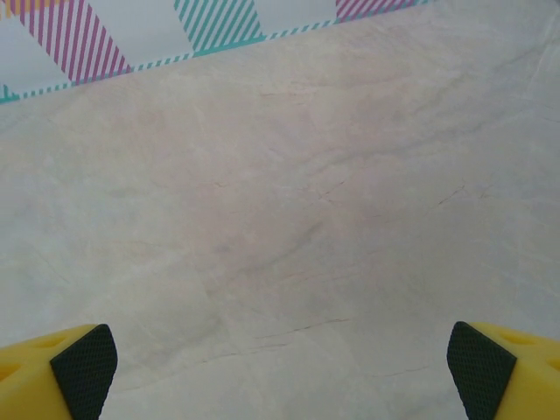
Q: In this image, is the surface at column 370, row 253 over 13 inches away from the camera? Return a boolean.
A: false
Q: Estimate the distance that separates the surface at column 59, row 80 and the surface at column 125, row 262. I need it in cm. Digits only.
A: 32.0
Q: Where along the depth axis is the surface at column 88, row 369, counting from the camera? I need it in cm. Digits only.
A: 8.3
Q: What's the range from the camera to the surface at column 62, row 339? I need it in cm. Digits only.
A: 8.0
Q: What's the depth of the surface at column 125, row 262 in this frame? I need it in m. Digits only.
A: 0.269
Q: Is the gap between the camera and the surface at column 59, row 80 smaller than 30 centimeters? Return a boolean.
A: false
